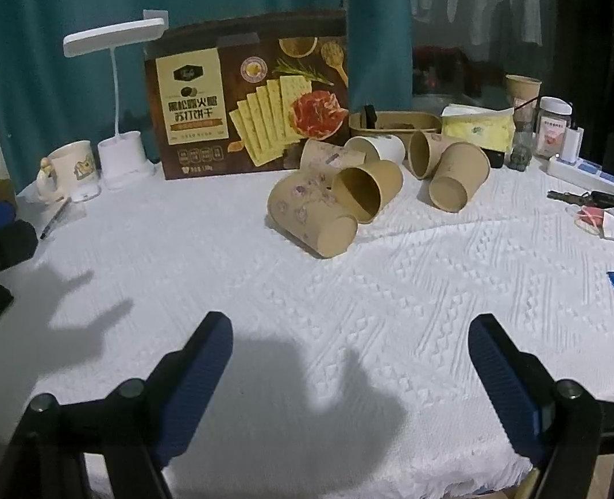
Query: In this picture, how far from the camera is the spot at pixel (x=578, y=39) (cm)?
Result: about 73.4 cm
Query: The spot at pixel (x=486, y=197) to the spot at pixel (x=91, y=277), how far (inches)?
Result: about 20.9 in
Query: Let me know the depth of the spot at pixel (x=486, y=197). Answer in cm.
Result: about 44.4 cm
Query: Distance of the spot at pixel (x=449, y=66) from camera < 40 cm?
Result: no
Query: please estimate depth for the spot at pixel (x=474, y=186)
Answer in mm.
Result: about 402 mm
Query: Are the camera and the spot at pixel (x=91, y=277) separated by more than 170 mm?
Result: yes
